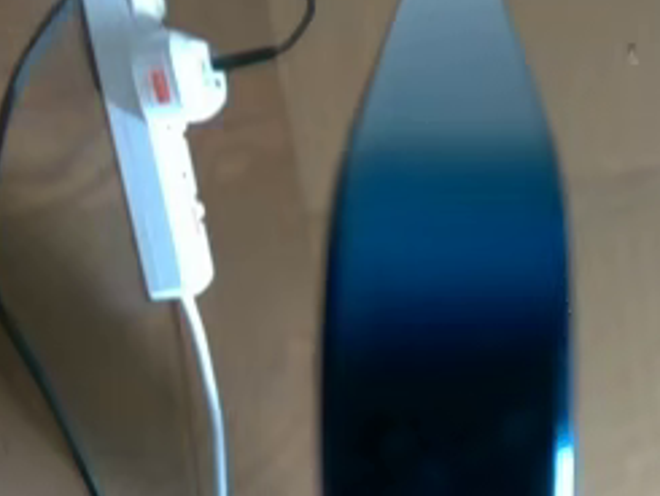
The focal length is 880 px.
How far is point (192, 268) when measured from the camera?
22.12 inches

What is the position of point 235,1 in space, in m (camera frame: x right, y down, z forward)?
(-0.084, -0.230, 0.850)

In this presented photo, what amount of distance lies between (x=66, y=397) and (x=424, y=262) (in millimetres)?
418

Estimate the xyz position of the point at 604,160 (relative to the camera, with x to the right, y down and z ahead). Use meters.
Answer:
(0.293, -0.093, 0.908)

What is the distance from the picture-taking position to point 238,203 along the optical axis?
75.7 centimetres

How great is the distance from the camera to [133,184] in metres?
0.542

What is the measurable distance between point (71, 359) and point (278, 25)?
0.599 m

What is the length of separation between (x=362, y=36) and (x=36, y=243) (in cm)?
58.2

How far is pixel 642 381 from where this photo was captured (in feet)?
3.070

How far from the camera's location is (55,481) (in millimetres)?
420

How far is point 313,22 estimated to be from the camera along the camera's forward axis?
95.8 centimetres

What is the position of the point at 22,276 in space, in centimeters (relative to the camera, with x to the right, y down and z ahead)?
(-13.9, 1.4, 42.5)

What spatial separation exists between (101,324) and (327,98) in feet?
1.754

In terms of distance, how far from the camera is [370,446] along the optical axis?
0.048 meters

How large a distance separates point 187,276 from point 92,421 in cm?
12.4

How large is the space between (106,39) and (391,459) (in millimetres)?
510

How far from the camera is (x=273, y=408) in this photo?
754mm

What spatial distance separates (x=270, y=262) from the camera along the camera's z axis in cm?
82.7
